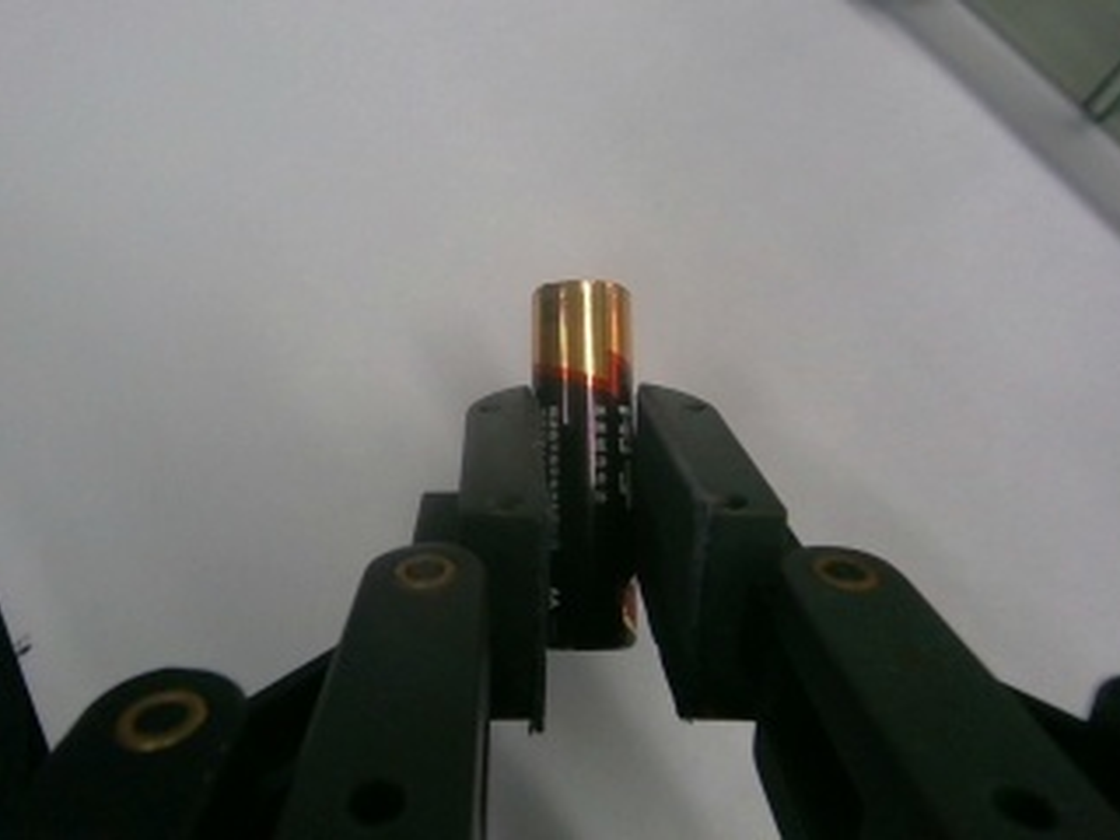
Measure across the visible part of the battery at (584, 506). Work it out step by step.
Physical size ≈ 5.0 cm
Endpoints: (581, 281), (586, 648)
Apparent size = sqrt((586 - 581)^2 + (648 - 281)^2) = 367 px
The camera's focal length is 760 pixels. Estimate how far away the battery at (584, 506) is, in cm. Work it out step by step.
Depth = focal length * physical size / apparent size = 760 * 5.0 / 367 = 10.4 cm
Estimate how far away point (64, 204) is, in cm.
17.5
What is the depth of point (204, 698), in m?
0.060
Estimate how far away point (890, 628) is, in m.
0.063
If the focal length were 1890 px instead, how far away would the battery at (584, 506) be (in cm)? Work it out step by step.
Depth = focal length * physical size / apparent size = 1890 * 5.0 / 367 = 25.7 cm
